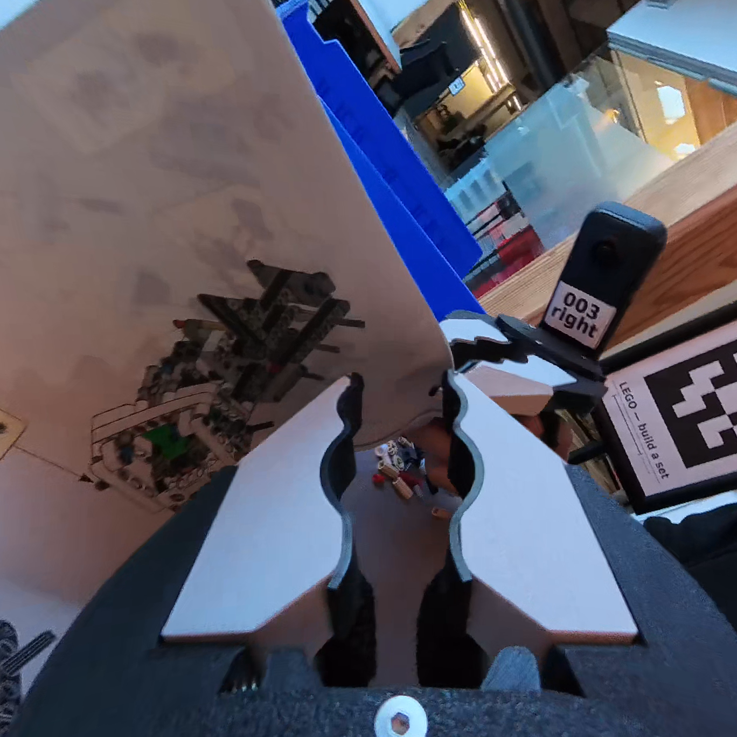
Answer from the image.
Q1. How much deeper does the framed marker sign at column 730, row 399 sit in the image than the surface at column 186, row 658? Answer in centimetres.
A1. 51 cm.

Q2. Depth reading at the surface at column 243, row 103? Answer in centimetres.
A2. 11 cm.

Q3. how far apart the surface at column 21, row 578 and the framed marker sign at column 730, row 399
Answer in centimetres.
A3. 76 cm.

